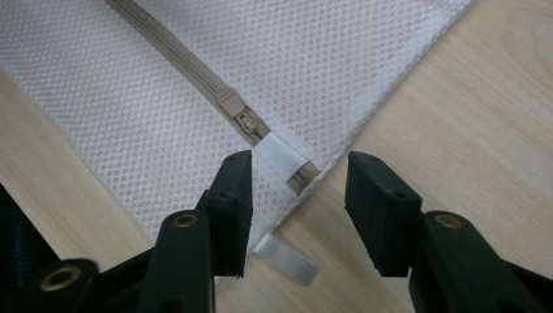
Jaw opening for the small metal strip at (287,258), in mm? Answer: 12 mm.
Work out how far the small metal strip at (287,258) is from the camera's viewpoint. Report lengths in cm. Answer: 14.0 cm.
